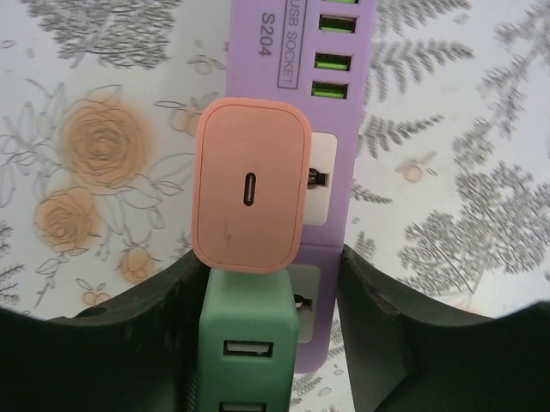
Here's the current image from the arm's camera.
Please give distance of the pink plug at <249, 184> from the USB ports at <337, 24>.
7.0 cm
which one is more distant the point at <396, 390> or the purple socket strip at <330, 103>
The purple socket strip at <330, 103>
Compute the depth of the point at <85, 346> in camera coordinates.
5.0 cm
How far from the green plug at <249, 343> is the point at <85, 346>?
4.7 cm
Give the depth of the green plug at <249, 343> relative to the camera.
8.9 cm
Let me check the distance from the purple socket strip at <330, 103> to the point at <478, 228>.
10.0 cm
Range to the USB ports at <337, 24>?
11.5 cm
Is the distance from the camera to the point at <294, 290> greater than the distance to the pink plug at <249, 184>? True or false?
True
